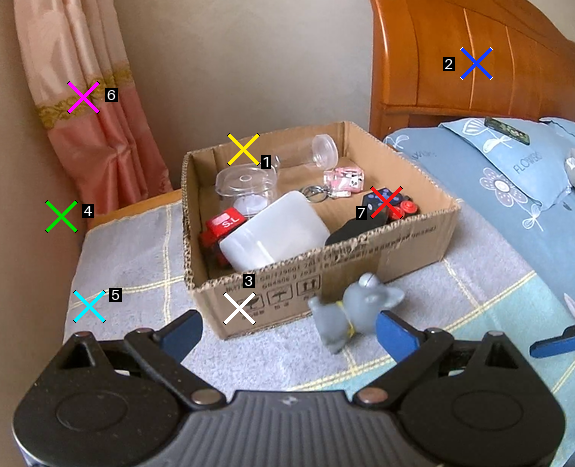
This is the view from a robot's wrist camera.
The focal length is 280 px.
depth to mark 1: 391 millimetres.
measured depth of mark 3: 213 millimetres.
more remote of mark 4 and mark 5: Mark 4.
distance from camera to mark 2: 683 millimetres.
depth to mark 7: 294 millimetres.
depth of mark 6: 412 millimetres.
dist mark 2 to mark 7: 876 millimetres.
